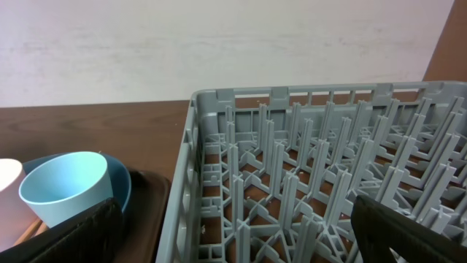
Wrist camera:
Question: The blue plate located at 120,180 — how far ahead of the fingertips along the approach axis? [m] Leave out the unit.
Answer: 0.174

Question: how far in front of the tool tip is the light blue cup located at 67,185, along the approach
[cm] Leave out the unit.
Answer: 14.5

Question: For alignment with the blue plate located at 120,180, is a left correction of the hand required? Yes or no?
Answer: Yes.

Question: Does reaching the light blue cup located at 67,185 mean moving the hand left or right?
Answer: left

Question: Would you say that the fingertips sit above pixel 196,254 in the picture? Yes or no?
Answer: Yes.

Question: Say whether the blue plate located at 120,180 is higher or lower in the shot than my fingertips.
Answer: Higher.

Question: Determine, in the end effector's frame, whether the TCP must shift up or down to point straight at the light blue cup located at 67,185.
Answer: down

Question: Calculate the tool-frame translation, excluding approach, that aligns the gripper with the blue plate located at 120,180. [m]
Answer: left: 0.142, then down: 0.111

